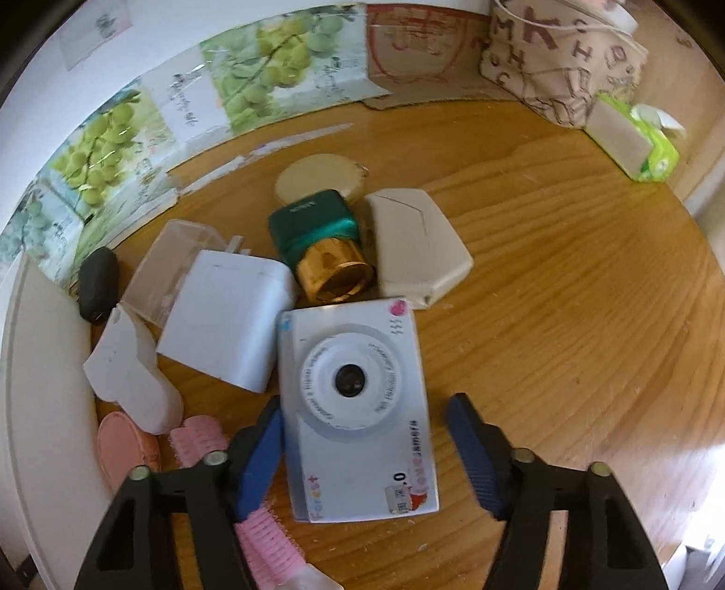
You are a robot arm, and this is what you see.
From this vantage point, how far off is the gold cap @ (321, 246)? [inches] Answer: 4.7
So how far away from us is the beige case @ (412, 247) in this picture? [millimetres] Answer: 126
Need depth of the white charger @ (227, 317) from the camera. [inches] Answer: 4.3
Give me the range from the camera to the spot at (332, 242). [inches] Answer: 4.7
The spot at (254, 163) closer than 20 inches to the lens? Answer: yes
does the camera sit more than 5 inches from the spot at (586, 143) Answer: yes
